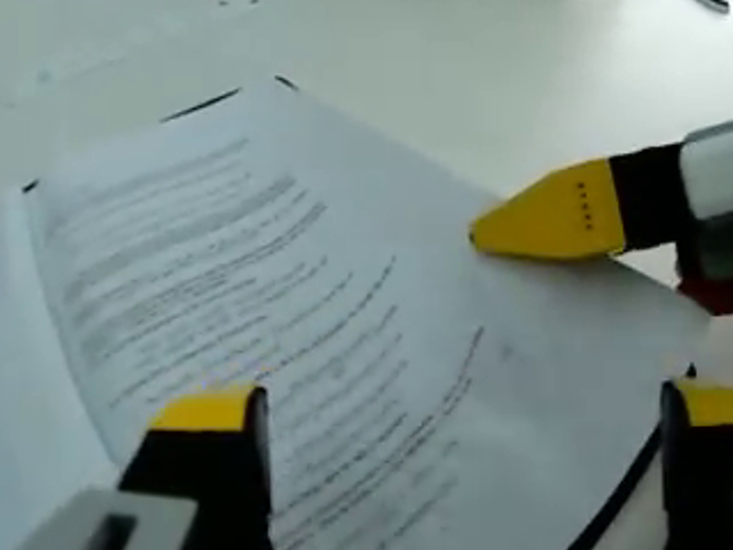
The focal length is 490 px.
Prompt: Tell me the distance from the viewpoint to the surface at <621, 360>.
Response: 17.0cm

Prompt: From this vantage point, how far off is the printed page at <253, 285>?
Response: 20.2cm

Prompt: distance the printed page at <253, 285> and the surface at <374, 120>
Response: 14.8cm

Prompt: Camera distance of the surface at <262, 317>?
Response: 19.2cm

Prompt: What's the z-distance of the surface at <177, 367> from the camera?
Response: 17.6cm

Prompt: What's the camera depth reading for the surface at <374, 120>?
Response: 29.5cm

Prompt: Quick sanity check: the surface at <546, 115> more than 20cm out from the camera? (Y/N)
Response: Y

